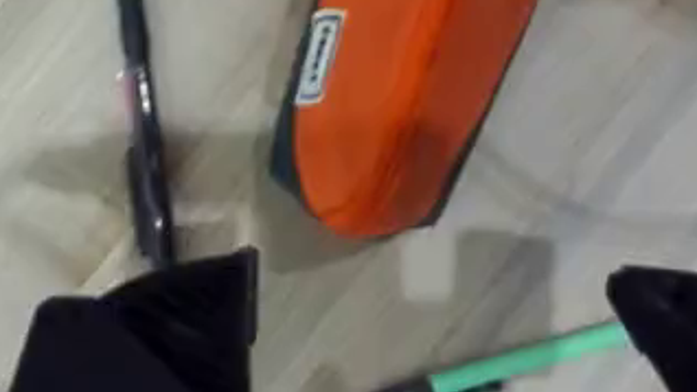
Looking at this photo, what's the depth of the surface at (362,388), in cm? Just the number.

35.5

Give me the range from the camera to the surface at (456,244). Answer in cm. Just the number.

36.1

Where along the depth axis is the surface at (625,220), counting from the camera, in cm? Just the number.

37.4

